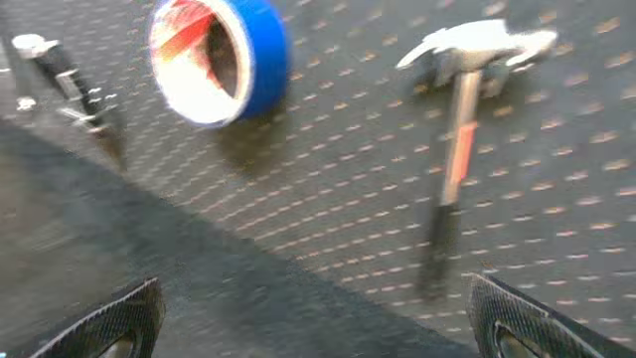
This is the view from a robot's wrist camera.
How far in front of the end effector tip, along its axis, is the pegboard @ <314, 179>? 171 mm
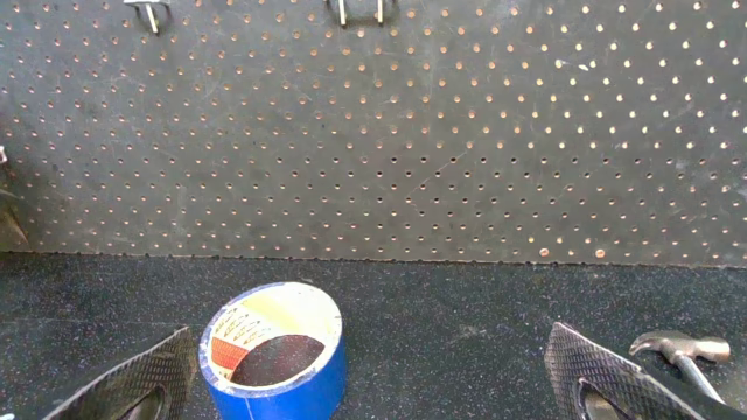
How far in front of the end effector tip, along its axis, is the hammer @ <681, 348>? 116 mm
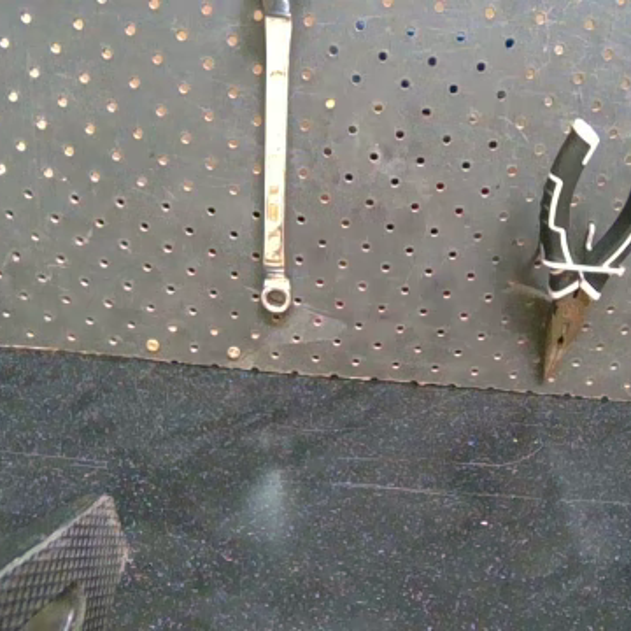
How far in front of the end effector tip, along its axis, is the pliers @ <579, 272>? 228 mm
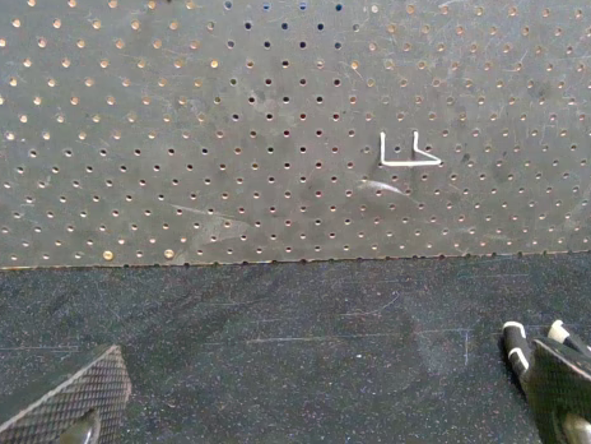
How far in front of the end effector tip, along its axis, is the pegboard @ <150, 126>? 235 mm
